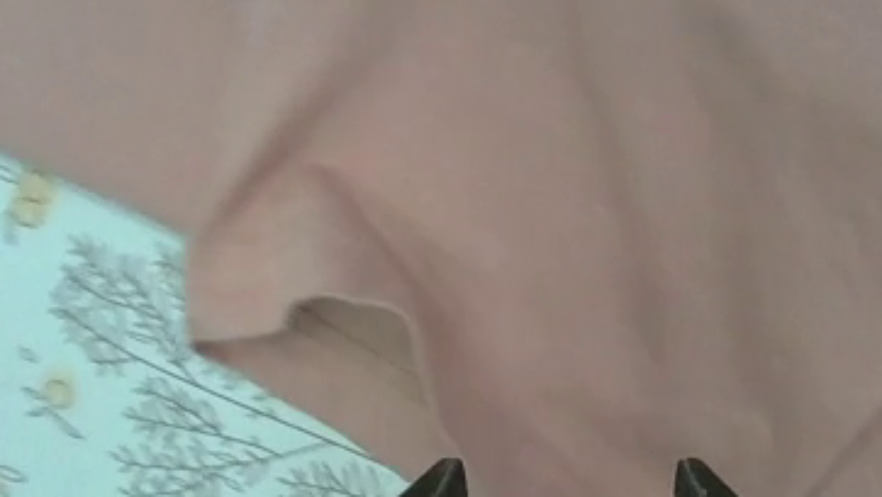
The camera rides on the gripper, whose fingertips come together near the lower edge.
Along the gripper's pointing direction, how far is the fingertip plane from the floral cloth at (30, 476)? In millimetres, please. Approx. 69 millimetres.
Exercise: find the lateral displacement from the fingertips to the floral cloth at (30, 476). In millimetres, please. 157 millimetres to the left.
